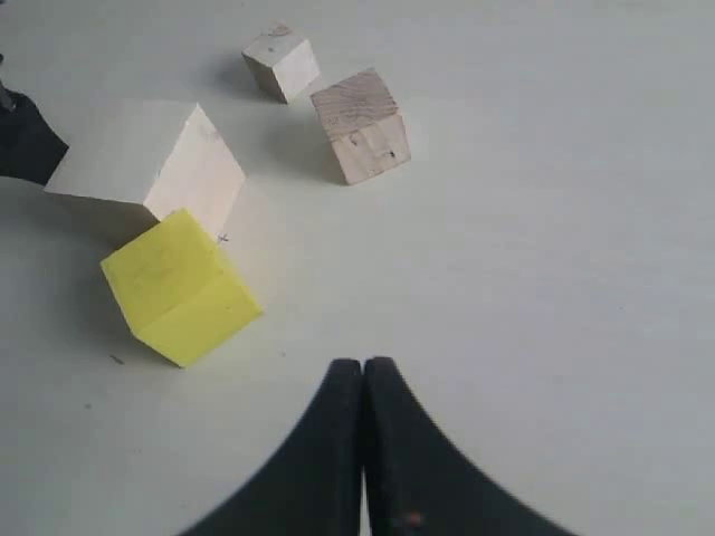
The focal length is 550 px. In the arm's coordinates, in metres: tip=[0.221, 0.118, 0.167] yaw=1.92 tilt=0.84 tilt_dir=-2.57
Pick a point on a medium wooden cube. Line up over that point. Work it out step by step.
Medium wooden cube: at (360, 124)
Going straight down, the gripper lands at: (436, 471)
Gap right in the picture ≈ -0.034 m
Gap up in the picture ≈ 0.204 m
Picture right, in the arm's axes = (cos(yaw), sin(yaw)) = (cos(1.92), sin(1.92)) = (-0.342, 0.940)
Picture up, in the arm's axes = (-sin(yaw), cos(yaw)) = (-0.940, -0.342)
Move = gap right * picture right + gap up * picture up = -0.034 * (-0.342, 0.940) + 0.204 * (-0.940, -0.342) = (-0.180, -0.102) m
Target = tip + move = (0.221, 0.118) + (-0.180, -0.102) = (0.041, 0.016) m
Length of the move = sqrt((-0.180)^2 + (-0.102)^2) = 0.207 m
Already lined up (within 0.02 m)? 0.207 >= 0.02, so no
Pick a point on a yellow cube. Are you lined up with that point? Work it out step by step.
Yellow cube: at (179, 288)
Going straight down, the gripper lands at: (436, 471)
Gap right in the picture ≈ -0.132 m
Gap up in the picture ≈ 0.091 m
Picture right, in the arm's axes = (cos(yaw), sin(yaw)) = (cos(1.92), sin(1.92)) = (-0.342, 0.940)
Picture up, in the arm's axes = (-sin(yaw), cos(yaw)) = (-0.940, -0.342)
Move = gap right * picture right + gap up * picture up = -0.132 * (-0.342, 0.940) + 0.091 * (-0.940, -0.342) = (-0.040, -0.155) m
Target = tip + move = (0.221, 0.118) + (-0.040, -0.155) = (0.181, -0.037) m
Length of the move = sqrt((-0.040)^2 + (-0.155)^2) = 0.160 m
Lined up (within 0.02 m)? 0.160 >= 0.02, so no
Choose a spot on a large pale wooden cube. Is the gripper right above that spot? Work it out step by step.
Large pale wooden cube: at (151, 169)
Going straight down, the gripper lands at: (436, 471)
Gap right in the picture ≈ -0.154 m
Gap up in the picture ≈ 0.162 m
Picture right, in the arm's axes = (cos(yaw), sin(yaw)) = (cos(1.92), sin(1.92)) = (-0.342, 0.940)
Picture up, in the arm's axes = (-sin(yaw), cos(yaw)) = (-0.940, -0.342)
Move = gap right * picture right + gap up * picture up = -0.154 * (-0.342, 0.940) + 0.162 * (-0.940, -0.342) = (-0.100, -0.200) m
Target = tip + move = (0.221, 0.118) + (-0.100, -0.200) = (0.121, -0.082) m
Length of the move = sqrt((-0.100)^2 + (-0.200)^2) = 0.224 m
Lined up (within 0.02 m)? 0.224 >= 0.02, so no
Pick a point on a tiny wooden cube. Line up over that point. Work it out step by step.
Tiny wooden cube: at (280, 63)
Going straight down, the gripper lands at: (436, 471)
Gap right in the picture ≈ -0.102 m
Gap up in the picture ≈ 0.292 m
Picture right, in the arm's axes = (cos(yaw), sin(yaw)) = (cos(1.92), sin(1.92)) = (-0.342, 0.940)
Picture up, in the arm's axes = (-sin(yaw), cos(yaw)) = (-0.940, -0.342)
Move = gap right * picture right + gap up * picture up = -0.102 * (-0.342, 0.940) + 0.292 * (-0.940, -0.342) = (-0.240, -0.196) m
Target = tip + move = (0.221, 0.118) + (-0.240, -0.196) = (-0.019, -0.078) m
Length of the move = sqrt((-0.240)^2 + (-0.196)^2) = 0.310 m
Already lined up (within 0.02 m)? 0.310 >= 0.02, so no
